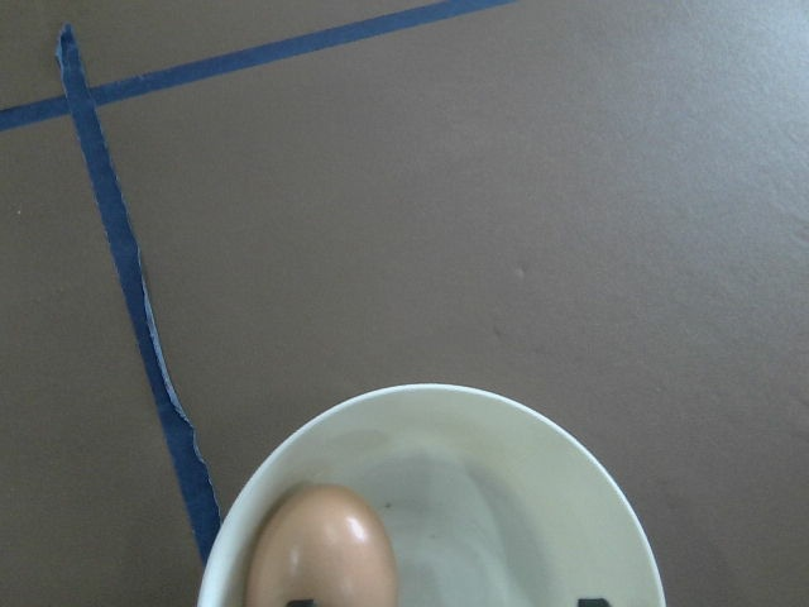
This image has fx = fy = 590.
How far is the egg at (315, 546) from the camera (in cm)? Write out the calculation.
True span ≈ 3.8 cm
Opposite edges: (255, 546), (389, 546)
Span in the image = 389 − 255 = 134 px
Depth = focal length × true span ÷ span in the image = 590 × 3.8 ÷ 134 = 16.7 cm
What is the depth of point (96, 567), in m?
0.186
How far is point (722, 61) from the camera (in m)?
0.291
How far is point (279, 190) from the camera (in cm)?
23.9
